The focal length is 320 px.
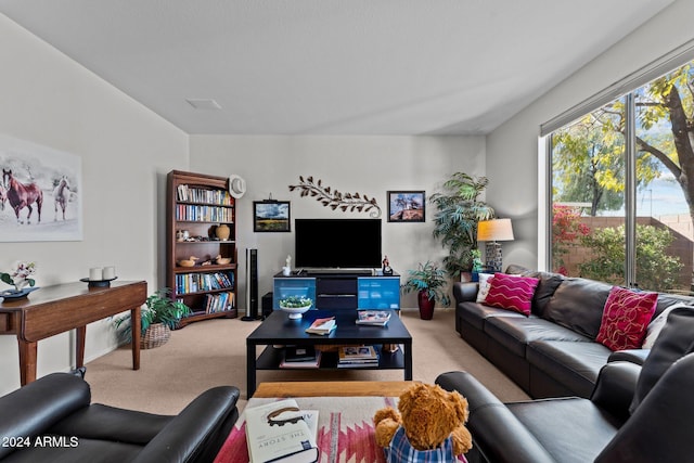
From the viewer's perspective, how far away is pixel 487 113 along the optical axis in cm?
379

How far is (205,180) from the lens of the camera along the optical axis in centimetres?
409

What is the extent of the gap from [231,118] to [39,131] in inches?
75.6

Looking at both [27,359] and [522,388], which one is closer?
[27,359]

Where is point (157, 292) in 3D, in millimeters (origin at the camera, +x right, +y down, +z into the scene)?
(-2105, 675, 3520)

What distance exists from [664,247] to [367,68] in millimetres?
2634

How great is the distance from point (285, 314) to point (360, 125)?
265 centimetres

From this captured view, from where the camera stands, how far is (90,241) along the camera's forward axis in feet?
9.30

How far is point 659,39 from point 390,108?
7.21 ft

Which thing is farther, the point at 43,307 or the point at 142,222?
the point at 142,222

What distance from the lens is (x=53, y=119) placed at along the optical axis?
248 centimetres

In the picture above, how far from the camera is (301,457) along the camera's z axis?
94cm

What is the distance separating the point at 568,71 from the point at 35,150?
14.4 feet

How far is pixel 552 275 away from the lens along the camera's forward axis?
2883mm

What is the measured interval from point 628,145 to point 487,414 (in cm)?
261

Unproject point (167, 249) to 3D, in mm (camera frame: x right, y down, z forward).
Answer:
(-2189, 225, 3859)

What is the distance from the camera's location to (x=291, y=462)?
3.05 ft

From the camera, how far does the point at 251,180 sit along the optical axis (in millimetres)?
4574

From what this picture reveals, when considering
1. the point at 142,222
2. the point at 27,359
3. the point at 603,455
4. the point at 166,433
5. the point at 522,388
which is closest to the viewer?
the point at 603,455

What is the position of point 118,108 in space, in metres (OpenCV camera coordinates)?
(-2.28, -1.22, 3.16)

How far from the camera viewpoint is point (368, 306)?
406 centimetres

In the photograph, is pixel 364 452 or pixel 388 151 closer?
pixel 364 452

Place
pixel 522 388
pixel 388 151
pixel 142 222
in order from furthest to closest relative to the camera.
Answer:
pixel 388 151 → pixel 142 222 → pixel 522 388
